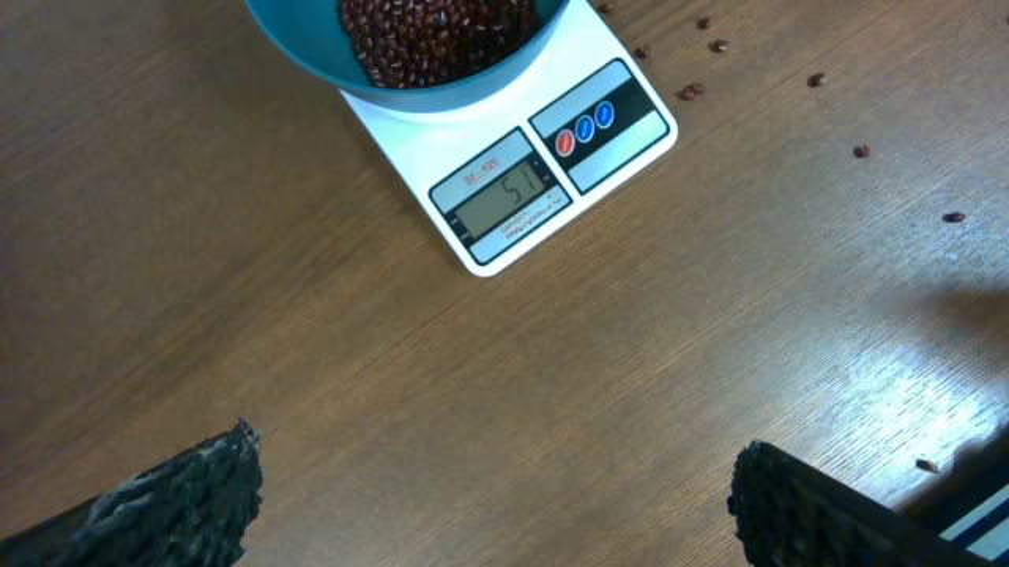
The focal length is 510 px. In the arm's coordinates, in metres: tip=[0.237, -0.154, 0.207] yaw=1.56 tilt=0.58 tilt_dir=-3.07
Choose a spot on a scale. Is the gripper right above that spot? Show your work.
Scale: at (521, 174)
Where the gripper would land: (521, 382)
Error right in the image ≈ 0.000 m
Error up in the image ≈ 0.123 m
Image right, in the arm's axes = (cos(yaw), sin(yaw)) = (cos(1.56), sin(1.56)) = (0.011, 1.000)
Image up, in the arm's axes = (-sin(yaw), cos(yaw)) = (-1.000, 0.011)
Move = error right * image right + error up * image up = 0.000 * (0.011, 1.000) + 0.123 * (-1.000, 0.011) = (-0.123, 0.001) m
Target = tip + move = (0.237, -0.154) + (-0.123, 0.001) = (0.114, -0.153) m
Distance to move = sqrt((-0.123)^2 + 0.001^2) = 0.123 m
Lined up (within 0.02 m)? 0.123 >= 0.02, so no
